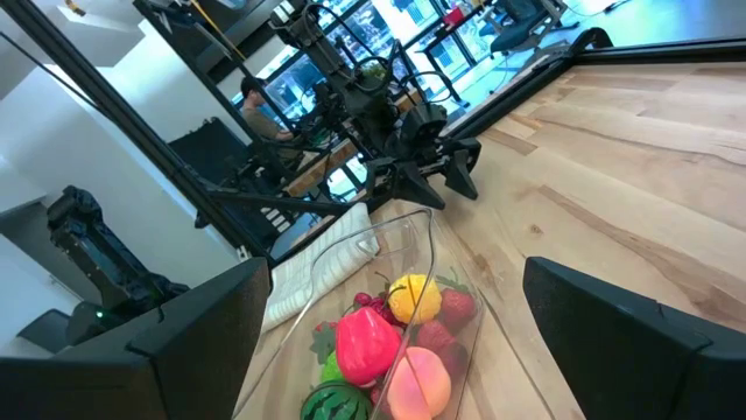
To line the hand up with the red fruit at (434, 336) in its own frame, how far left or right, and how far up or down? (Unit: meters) 0.044 m right, then 0.166 m down
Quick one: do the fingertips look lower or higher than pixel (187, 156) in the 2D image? lower
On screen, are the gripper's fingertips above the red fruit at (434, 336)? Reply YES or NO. YES
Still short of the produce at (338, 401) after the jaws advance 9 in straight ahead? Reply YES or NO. NO
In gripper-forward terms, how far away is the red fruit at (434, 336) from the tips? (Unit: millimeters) 174 mm
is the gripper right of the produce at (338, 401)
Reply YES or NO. YES
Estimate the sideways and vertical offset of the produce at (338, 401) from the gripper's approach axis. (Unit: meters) 0.036 m left, then 0.188 m down
